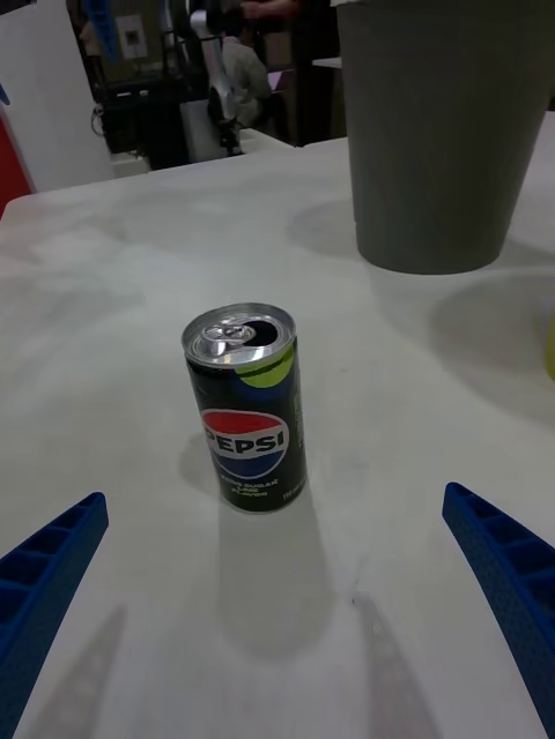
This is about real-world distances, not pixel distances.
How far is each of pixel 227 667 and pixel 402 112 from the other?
40.2cm

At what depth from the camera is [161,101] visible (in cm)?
211.5

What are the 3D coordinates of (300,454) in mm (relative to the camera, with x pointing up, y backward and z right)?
(-43, -240, 14)

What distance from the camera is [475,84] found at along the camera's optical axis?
341 mm

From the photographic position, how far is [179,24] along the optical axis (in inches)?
79.26

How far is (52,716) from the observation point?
0.177 metres

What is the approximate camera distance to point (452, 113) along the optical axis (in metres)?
0.357

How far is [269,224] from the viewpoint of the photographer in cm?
60.9

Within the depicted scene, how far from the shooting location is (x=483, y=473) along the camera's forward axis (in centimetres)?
25.5

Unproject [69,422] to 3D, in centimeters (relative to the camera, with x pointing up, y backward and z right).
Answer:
(-3.5, -32.0, -14.3)

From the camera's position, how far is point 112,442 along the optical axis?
299mm

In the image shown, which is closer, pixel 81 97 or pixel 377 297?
pixel 377 297

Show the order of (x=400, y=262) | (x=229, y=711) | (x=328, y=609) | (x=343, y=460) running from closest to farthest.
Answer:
(x=229, y=711) → (x=328, y=609) → (x=343, y=460) → (x=400, y=262)

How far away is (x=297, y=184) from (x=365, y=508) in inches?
24.79

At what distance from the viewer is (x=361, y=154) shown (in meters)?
0.421

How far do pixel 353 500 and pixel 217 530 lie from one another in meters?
0.075

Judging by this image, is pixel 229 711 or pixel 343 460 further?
pixel 343 460

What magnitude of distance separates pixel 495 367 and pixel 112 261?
0.439 m

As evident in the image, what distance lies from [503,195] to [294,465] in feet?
1.112

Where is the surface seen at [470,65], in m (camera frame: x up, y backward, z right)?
(0.229, -0.333, 0.146)

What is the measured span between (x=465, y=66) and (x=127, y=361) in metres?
0.345

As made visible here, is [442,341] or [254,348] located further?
[442,341]

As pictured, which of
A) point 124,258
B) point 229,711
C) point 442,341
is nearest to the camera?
point 229,711
